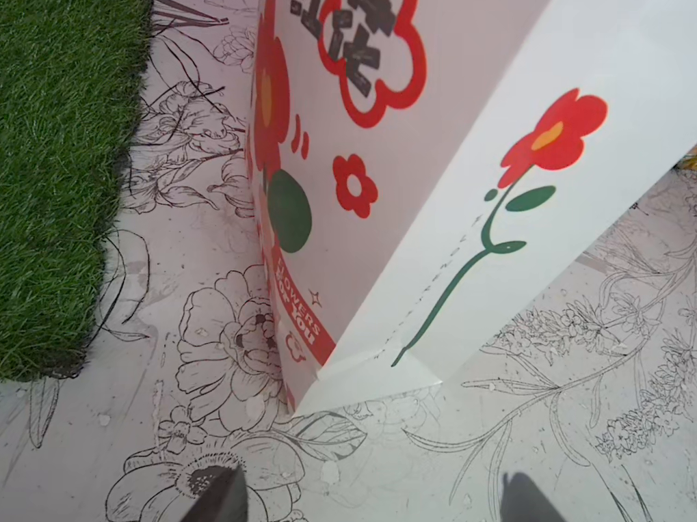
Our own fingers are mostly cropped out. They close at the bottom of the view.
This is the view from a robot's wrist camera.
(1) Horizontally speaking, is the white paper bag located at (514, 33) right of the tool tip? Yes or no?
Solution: yes
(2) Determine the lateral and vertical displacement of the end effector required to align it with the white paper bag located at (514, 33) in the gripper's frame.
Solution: 30 millimetres right and 80 millimetres up
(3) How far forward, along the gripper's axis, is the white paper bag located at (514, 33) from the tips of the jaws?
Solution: 45 millimetres
